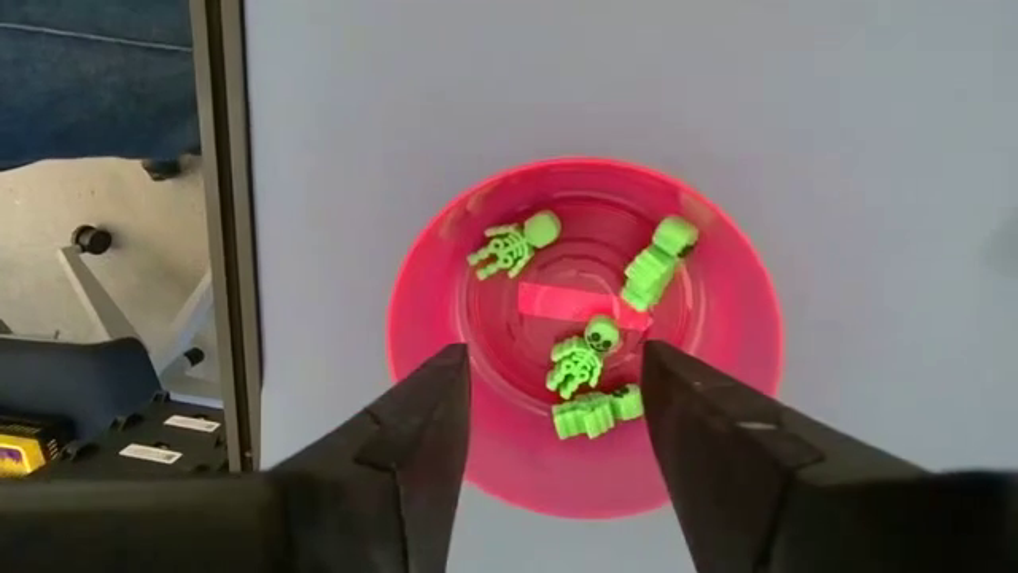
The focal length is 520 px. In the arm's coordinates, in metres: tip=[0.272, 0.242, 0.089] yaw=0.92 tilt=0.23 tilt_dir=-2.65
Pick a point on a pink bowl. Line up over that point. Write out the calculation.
Pink bowl: at (430, 303)
Spot straight below the gripper: (584, 275)
Error right in the image ≈ -0.052 m
Error up in the image ≈ -0.008 m
Image right, in the arm's axes = (cos(yaw), sin(yaw)) = (cos(0.92), sin(0.92)) = (0.606, 0.796)
Image up, in the arm's axes = (-sin(yaw), cos(yaw)) = (-0.796, 0.606)
Move = error right × image right + error up × image up = -0.052 × (0.606, 0.796) + (-0.008) × (-0.796, 0.606) = (-0.025, -0.046) m
Target = tip + move = (0.272, 0.242) + (-0.025, -0.046) = (0.247, 0.196) m
Length of the move = √((-0.025)² + (-0.046)²) = 0.052 m
Lined up already (within 0.02 m)? 0.052 ≥ 0.02, so no
